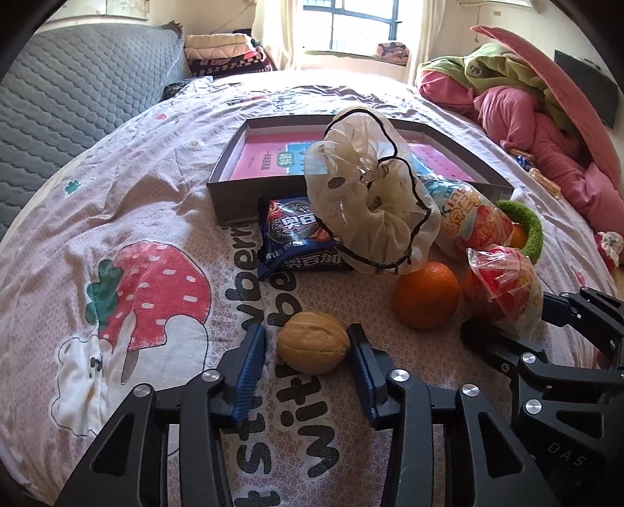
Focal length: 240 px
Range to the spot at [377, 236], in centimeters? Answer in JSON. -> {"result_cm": 11.8}
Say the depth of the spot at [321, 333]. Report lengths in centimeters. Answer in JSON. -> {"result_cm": 10.3}
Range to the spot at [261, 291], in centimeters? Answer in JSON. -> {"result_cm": 13.9}
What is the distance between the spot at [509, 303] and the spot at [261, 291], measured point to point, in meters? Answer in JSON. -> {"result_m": 0.136}
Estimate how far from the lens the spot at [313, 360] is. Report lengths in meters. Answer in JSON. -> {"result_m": 0.100}
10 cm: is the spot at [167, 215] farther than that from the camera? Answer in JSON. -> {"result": true}
